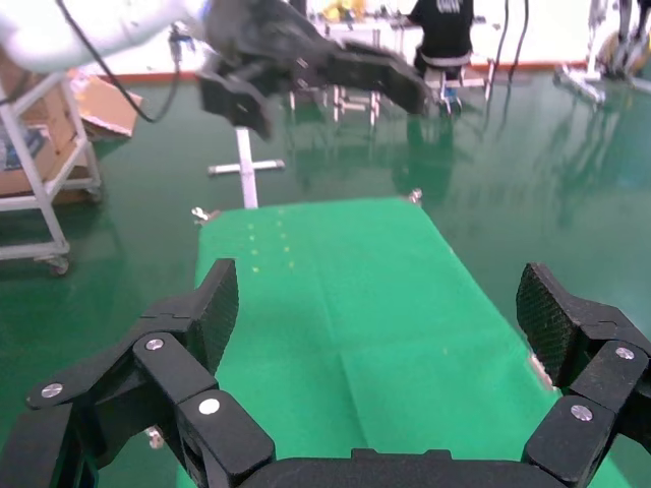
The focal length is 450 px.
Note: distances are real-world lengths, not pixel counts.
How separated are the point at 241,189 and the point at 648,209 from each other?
2.45 meters

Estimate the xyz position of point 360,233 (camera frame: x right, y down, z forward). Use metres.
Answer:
(0.092, -0.027, 1.142)

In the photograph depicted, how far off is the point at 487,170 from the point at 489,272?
45.81 inches

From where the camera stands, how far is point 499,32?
432.7cm

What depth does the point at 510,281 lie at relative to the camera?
6.905ft

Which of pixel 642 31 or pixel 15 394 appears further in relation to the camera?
pixel 642 31

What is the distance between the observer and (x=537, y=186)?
2.84m

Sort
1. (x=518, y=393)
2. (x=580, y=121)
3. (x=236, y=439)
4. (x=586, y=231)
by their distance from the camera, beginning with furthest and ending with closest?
1. (x=580, y=121)
2. (x=586, y=231)
3. (x=518, y=393)
4. (x=236, y=439)

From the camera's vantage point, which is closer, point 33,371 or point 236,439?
point 236,439

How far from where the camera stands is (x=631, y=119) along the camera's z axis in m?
3.65

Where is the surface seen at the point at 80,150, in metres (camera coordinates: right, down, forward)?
(-1.218, -0.465, 2.288)

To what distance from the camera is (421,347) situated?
0.82m

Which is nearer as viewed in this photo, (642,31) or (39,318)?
(39,318)

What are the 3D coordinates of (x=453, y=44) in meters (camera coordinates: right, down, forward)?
(0.994, -1.552, 3.391)

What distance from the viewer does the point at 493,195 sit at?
2777 millimetres

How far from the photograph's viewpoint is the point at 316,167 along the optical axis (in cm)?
326.2

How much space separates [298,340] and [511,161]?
2809 millimetres

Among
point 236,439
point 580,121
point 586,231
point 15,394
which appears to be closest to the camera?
point 236,439

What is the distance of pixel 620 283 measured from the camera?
6.665 ft

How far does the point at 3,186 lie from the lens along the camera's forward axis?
1877 millimetres

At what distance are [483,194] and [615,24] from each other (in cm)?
312.7

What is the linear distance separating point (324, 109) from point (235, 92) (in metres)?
4.16

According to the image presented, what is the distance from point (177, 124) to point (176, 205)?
1.40 meters
